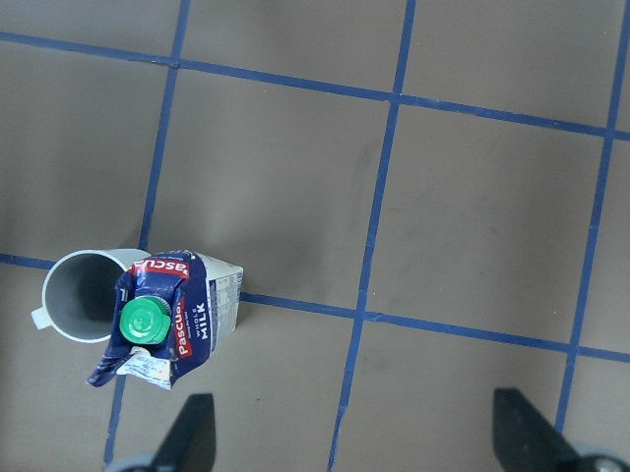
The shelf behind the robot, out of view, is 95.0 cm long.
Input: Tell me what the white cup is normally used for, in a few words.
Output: drinking from
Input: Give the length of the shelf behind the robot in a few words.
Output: 95.0 cm
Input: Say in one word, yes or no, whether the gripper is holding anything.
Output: No
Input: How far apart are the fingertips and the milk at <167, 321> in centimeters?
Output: 17.4
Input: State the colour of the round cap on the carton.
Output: green
